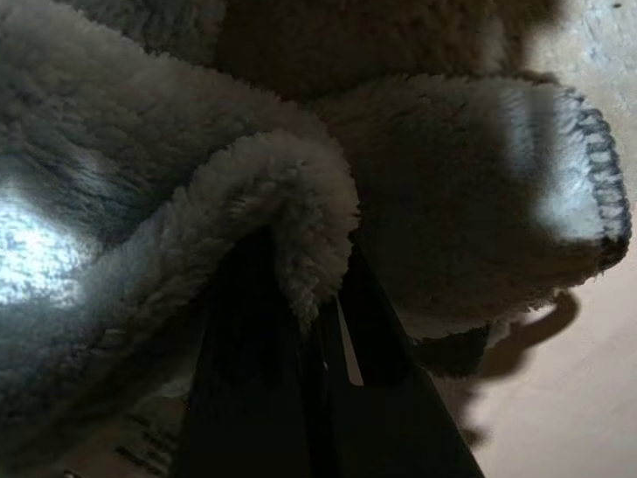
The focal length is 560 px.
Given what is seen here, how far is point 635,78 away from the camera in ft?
0.457

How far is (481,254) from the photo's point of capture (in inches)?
5.66

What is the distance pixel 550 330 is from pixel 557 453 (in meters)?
0.065

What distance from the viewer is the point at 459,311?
15.4 centimetres

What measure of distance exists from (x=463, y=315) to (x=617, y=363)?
6.9cm

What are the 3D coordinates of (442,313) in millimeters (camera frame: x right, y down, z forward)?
(32, 19, 152)

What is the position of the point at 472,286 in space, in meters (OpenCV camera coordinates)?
(0.038, 0.012, 0.149)

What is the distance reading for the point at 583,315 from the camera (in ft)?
0.584

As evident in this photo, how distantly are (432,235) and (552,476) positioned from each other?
5.57 inches

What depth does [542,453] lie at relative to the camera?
0.218 metres

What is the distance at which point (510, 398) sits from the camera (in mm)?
198

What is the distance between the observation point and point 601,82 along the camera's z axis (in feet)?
0.454

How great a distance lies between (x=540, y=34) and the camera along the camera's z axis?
13.1 cm

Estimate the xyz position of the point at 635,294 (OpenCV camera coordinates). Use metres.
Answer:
(0.091, 0.016, 0.174)

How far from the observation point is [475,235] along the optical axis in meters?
0.141
